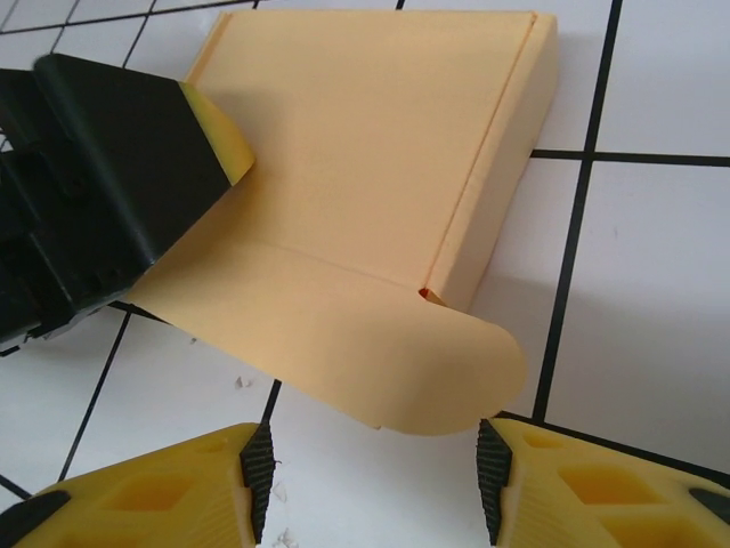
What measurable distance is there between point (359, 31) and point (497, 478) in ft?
0.537

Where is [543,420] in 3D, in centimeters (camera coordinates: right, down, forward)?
(5.8, 4.6, 14.5)

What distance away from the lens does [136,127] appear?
0.127 metres

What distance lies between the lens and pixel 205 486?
0.064 m

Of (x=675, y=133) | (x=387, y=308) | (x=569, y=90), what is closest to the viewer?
(x=387, y=308)

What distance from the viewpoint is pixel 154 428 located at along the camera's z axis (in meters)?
0.202

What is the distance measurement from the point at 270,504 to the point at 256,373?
0.051 m

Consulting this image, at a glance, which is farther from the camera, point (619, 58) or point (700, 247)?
point (619, 58)

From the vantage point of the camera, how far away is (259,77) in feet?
0.622

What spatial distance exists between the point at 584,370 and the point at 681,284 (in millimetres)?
41

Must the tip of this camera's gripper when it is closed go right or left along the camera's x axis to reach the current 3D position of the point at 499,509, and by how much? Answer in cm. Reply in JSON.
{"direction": "right", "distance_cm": 2.2}

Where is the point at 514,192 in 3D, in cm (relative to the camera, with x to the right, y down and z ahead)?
(5.8, -3.3, 17.4)

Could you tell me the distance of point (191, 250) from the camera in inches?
6.81

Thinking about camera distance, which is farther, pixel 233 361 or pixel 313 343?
pixel 233 361

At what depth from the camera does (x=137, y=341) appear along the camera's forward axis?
0.223 meters

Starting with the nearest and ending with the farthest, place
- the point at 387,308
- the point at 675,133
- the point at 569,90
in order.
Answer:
the point at 387,308 < the point at 675,133 < the point at 569,90

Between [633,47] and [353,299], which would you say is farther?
[633,47]

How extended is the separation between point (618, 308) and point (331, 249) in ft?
0.317

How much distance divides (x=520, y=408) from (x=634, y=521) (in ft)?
0.311

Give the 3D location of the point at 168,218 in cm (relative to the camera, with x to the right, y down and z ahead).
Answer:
(-5.6, -1.7, 12.9)

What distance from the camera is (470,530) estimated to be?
14.2 cm

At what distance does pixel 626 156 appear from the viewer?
162mm

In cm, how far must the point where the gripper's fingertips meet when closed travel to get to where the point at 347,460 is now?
7.9

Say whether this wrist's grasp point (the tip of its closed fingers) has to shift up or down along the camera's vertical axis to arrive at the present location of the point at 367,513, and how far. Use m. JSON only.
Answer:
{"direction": "down", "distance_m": 0.047}

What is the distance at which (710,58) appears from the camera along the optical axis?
0.530 feet

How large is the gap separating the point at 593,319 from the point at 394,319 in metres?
0.071

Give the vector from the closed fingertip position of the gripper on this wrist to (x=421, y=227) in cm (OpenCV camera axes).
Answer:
(1.5, -5.0, 4.5)
